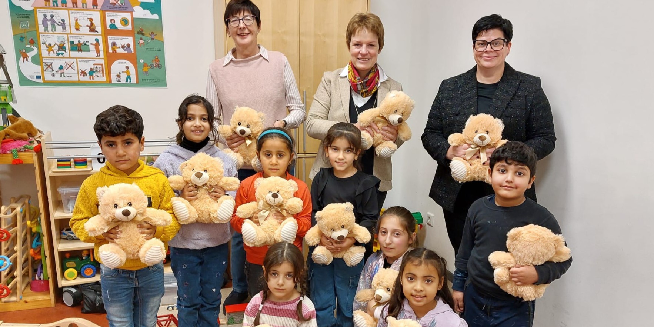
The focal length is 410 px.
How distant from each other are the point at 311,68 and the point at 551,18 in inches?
60.9

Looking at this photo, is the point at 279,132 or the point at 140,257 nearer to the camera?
the point at 140,257

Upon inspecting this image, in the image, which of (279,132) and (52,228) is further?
(52,228)

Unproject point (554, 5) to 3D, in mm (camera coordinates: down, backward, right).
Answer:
(-833, -2137, 1196)

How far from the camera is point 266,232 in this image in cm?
183

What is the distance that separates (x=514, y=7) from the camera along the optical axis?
240 cm

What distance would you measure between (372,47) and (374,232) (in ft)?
3.16

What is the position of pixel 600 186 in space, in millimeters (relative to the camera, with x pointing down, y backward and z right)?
(107, -1925, 1299)

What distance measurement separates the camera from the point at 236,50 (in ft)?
7.72

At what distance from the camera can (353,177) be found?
2.04 metres

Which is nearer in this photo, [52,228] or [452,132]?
[452,132]

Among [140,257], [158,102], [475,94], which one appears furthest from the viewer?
[158,102]

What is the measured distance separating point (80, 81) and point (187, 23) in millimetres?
885

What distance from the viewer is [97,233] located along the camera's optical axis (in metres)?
1.54

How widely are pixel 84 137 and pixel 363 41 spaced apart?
7.30ft

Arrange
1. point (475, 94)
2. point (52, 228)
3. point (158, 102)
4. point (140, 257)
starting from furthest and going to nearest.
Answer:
point (158, 102) → point (52, 228) → point (475, 94) → point (140, 257)

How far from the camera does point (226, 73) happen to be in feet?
7.54

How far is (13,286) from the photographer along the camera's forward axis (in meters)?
2.67

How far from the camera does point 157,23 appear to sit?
3.04 meters

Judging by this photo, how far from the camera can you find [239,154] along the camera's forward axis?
2.14 meters

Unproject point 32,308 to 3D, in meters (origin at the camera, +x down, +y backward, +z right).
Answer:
(0.94, -2.64, -1.92)

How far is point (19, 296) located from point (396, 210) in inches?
98.6

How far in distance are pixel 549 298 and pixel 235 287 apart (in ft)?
6.08
